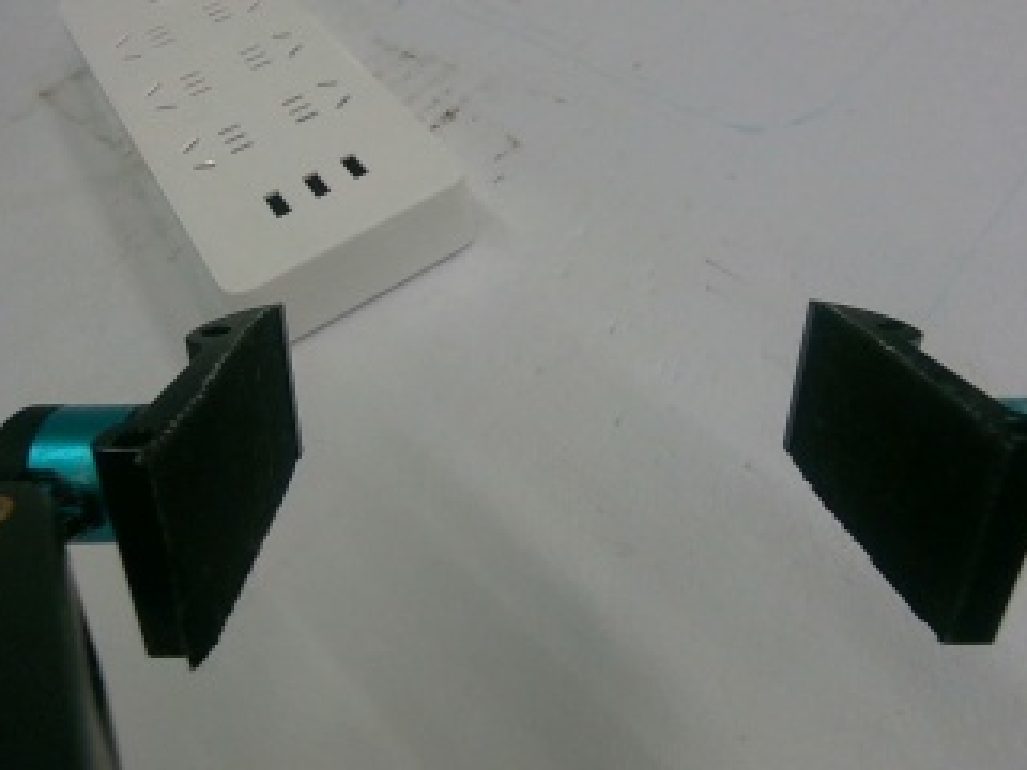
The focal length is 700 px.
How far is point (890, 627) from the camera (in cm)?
16.6
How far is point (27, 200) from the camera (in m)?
0.281
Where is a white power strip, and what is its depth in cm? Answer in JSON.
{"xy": [309, 181], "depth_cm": 22.7}
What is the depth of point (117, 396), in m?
0.224
